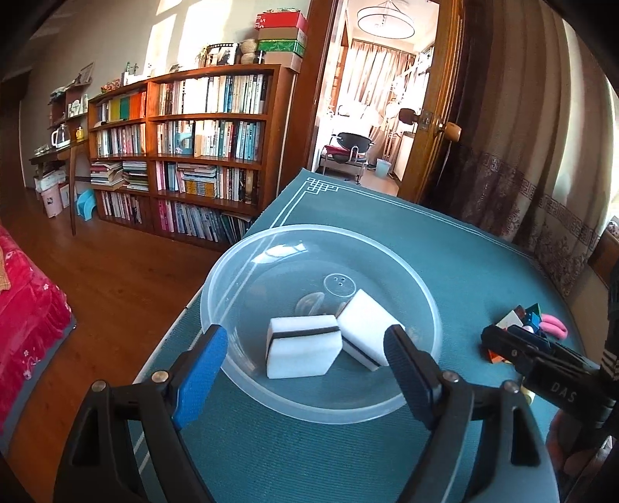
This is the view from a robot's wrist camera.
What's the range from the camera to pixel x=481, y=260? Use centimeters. 38 centimeters.
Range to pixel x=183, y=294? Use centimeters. 111 centimeters.
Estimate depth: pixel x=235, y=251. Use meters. 0.24 meters.
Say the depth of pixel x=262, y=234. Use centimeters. 26 centimeters.
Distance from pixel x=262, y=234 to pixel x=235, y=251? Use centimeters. 4 centimeters.
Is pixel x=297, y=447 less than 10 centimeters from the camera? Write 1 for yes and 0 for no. 0
